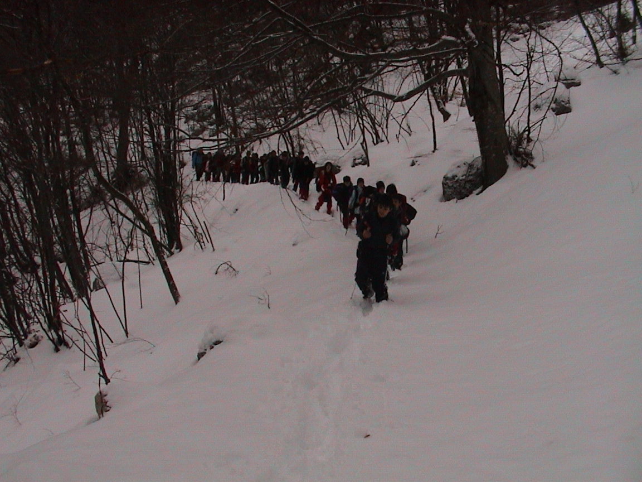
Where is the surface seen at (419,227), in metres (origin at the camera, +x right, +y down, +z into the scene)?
(2.57, -0.36, 11.87)

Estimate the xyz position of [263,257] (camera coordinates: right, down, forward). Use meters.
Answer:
(-1.62, 0.47, 12.87)

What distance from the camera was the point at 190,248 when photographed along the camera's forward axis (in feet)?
53.0

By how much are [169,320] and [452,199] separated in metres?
7.78

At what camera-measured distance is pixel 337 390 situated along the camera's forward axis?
411cm

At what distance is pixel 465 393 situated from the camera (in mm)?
3410

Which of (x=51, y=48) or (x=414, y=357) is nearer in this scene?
(x=414, y=357)

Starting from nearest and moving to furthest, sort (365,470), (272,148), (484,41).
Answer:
(365,470) → (484,41) → (272,148)

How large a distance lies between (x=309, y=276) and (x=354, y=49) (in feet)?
14.8

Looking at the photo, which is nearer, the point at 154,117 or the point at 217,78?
the point at 217,78

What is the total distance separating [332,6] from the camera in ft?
25.1

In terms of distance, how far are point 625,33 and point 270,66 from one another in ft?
53.8

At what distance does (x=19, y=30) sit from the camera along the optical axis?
7.54 metres

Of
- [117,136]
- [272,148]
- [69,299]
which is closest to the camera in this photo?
[117,136]

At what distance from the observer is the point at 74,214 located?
10664 mm

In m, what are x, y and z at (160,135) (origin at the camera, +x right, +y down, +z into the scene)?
(-4.54, -2.98, 12.80)

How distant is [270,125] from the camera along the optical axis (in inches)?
297

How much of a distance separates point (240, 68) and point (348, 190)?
5.75 meters

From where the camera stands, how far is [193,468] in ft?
10.1

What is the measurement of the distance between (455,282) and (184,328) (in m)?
5.46

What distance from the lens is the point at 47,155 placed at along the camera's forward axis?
25.2 ft

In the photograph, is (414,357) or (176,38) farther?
(176,38)

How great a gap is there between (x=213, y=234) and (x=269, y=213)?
2.54 meters
